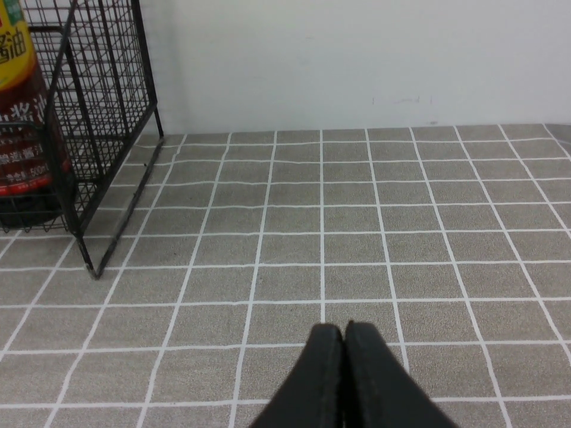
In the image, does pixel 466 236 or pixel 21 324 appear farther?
pixel 466 236

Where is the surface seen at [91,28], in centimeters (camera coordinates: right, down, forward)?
(-16.2, -15.7, 47.4)

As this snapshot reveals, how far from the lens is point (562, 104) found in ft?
1.79

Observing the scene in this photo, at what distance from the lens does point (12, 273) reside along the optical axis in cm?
40.1

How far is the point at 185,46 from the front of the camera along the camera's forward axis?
1.779ft

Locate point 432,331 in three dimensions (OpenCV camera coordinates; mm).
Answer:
(91, 73, 328)

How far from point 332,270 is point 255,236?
7.4 cm

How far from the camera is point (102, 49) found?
482mm

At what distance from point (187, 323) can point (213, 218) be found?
12.0 cm

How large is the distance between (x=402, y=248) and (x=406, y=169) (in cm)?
12.2

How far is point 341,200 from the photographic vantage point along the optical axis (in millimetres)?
461

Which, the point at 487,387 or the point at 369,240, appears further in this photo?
the point at 369,240

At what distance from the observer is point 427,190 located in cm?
46.7

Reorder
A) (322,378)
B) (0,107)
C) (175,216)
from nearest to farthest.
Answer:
(322,378)
(0,107)
(175,216)

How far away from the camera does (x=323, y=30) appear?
0.52 meters

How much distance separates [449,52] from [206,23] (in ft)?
0.78

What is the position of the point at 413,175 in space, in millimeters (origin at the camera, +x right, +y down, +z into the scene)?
(118, -36, 491)

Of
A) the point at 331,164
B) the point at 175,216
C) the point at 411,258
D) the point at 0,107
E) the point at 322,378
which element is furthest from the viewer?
the point at 331,164

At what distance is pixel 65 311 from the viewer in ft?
1.20

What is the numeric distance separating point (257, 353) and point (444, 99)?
357 mm

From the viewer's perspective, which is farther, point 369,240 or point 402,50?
point 402,50

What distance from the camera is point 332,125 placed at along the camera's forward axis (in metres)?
0.58

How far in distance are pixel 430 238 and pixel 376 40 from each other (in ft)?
0.73
